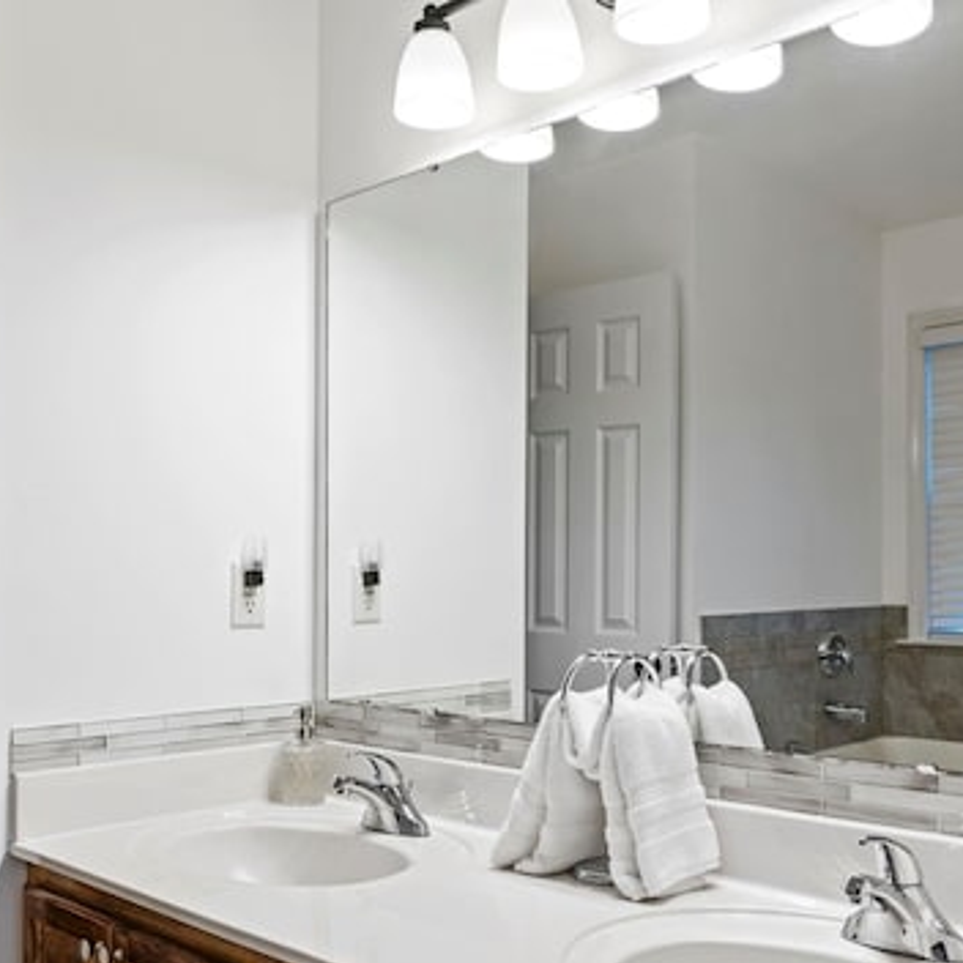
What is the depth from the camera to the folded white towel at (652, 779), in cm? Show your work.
Edge pixels: (635, 686), (670, 897)
True span across the line of sight: about 26.7 cm
Span in pixels = sqrt((670 - 635)^2 + (897 - 686)^2) = 214 px
Focal length: about 1140 px
Depth = focal length * true span / span in pixels = 1140 * 26.7 / 214 = 142.2 cm
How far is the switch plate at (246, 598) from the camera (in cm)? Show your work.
Edge pixels: (249, 560), (247, 629)
True span across the line of sight: about 12.2 cm
Span in pixels = sqrt((249 - 247)^2 + (629 - 560)^2) = 69 px
Depth = focal length * true span / span in pixels = 1140 * 12.2 / 69 = 201.6 cm
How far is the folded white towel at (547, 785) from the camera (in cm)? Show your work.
Edge pixels: (555, 693), (553, 875)
True span across the line of sight: about 23.7 cm
Span in pixels = sqrt((555 - 553)^2 + (875 - 693)^2) = 182 px
Depth = focal length * true span / span in pixels = 1140 * 23.7 / 182 = 148.5 cm
